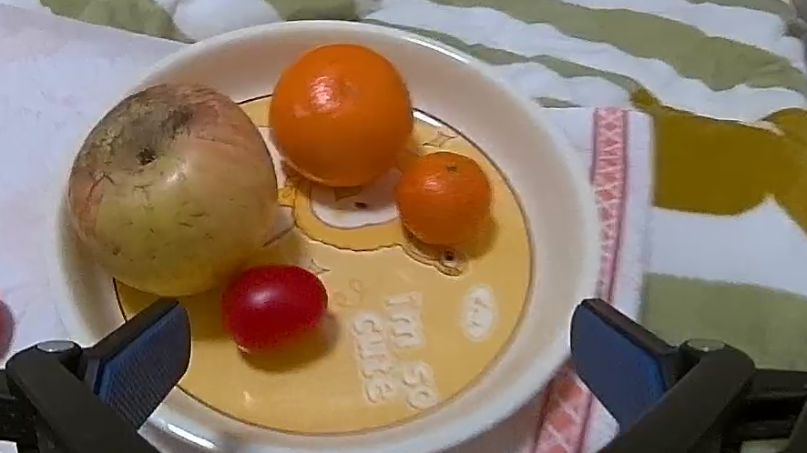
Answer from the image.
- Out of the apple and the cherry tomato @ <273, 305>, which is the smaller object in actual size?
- the cherry tomato
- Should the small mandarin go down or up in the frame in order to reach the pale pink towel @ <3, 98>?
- up
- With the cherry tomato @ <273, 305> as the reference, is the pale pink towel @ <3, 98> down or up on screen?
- up
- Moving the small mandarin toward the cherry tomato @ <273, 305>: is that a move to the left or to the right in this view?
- left
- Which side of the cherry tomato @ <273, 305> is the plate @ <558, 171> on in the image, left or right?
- right
